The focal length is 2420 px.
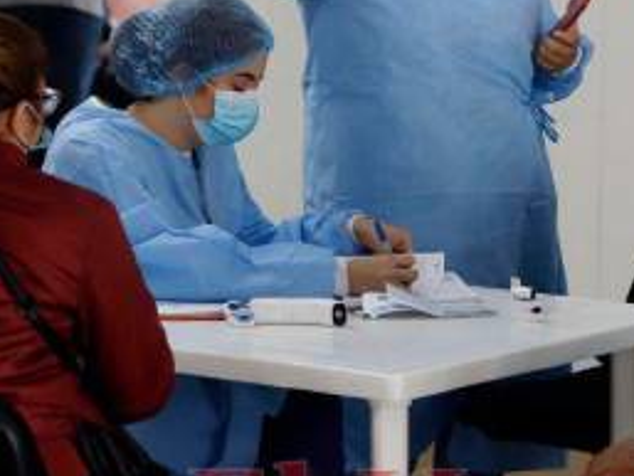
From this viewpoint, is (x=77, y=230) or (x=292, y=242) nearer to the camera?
(x=77, y=230)

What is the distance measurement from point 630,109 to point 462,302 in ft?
8.04

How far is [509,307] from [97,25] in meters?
3.20

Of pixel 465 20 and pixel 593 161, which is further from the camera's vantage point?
pixel 593 161

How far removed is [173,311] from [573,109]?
103 inches

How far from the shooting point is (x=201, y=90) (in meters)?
3.51

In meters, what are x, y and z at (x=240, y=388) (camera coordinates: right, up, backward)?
(-0.11, -0.21, -3.44)

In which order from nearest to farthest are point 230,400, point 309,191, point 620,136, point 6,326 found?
point 6,326
point 230,400
point 309,191
point 620,136

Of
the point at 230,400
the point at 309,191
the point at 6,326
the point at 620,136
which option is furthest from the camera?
the point at 620,136

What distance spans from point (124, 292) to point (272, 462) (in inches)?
34.2

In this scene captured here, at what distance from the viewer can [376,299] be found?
3269mm

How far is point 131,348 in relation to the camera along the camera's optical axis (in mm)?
2727

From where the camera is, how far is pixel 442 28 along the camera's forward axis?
3.90m

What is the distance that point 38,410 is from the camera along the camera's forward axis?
2.69m

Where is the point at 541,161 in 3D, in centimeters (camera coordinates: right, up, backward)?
(38, 13, -404)

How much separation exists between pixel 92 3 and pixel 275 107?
0.58m

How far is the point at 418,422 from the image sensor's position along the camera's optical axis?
3.77 metres

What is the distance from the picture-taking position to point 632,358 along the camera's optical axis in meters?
3.24

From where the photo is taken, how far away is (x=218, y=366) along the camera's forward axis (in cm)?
298

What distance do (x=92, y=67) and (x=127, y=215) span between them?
3.08 metres

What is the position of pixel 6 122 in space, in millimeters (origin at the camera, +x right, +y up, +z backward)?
(-348, 130, -2732)

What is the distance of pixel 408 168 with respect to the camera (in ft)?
12.9

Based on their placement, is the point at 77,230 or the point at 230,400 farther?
the point at 230,400
